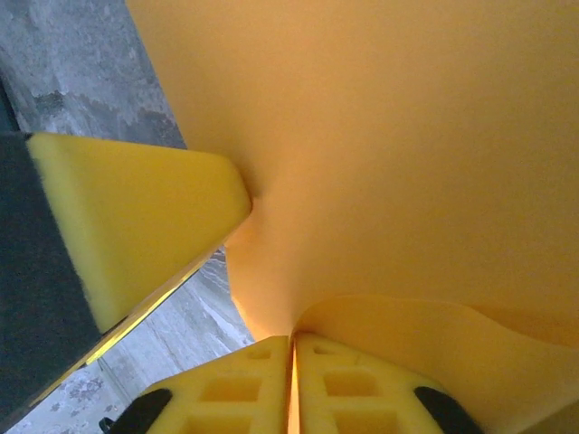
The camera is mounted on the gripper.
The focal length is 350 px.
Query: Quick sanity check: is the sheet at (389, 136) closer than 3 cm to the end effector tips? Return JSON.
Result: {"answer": false}
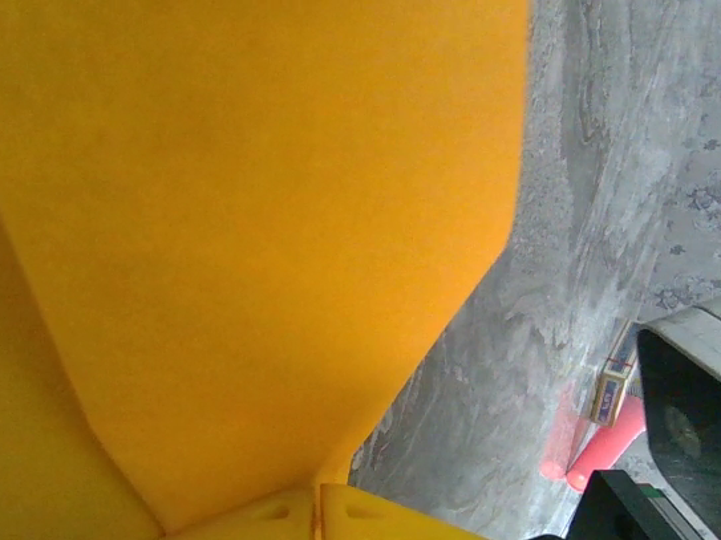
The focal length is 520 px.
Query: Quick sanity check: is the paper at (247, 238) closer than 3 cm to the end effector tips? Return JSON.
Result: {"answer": false}
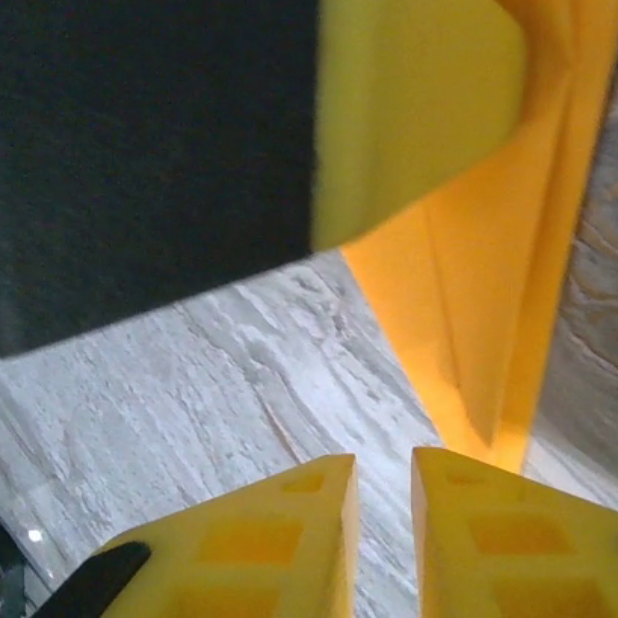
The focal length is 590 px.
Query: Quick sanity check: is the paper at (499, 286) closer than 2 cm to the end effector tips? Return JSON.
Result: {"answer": false}
